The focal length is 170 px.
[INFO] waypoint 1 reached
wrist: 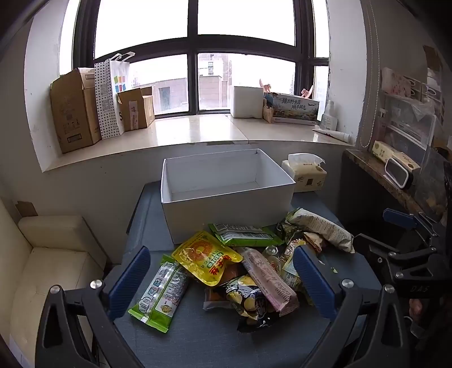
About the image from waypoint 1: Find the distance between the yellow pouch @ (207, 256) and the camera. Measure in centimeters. 29.0 centimeters
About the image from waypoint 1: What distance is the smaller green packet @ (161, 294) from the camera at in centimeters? 25.7 centimeters
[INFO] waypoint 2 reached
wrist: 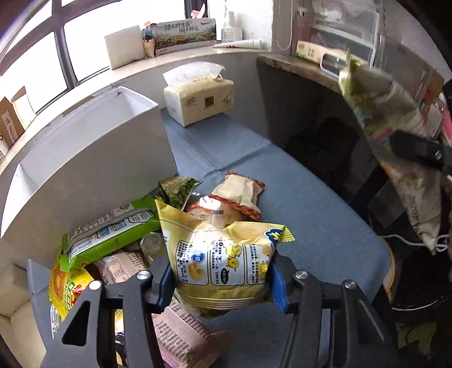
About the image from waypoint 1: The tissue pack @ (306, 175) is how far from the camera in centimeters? 49.6 centimeters
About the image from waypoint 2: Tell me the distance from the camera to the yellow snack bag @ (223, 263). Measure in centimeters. 8.5 centimeters
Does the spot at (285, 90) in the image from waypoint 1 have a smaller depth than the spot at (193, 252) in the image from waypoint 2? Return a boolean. False
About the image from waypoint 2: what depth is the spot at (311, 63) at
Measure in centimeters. 41.8 centimeters
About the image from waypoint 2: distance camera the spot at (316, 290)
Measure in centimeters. 6.2 centimeters
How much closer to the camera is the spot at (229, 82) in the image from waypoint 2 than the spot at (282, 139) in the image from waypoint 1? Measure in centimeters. 26.2 centimeters
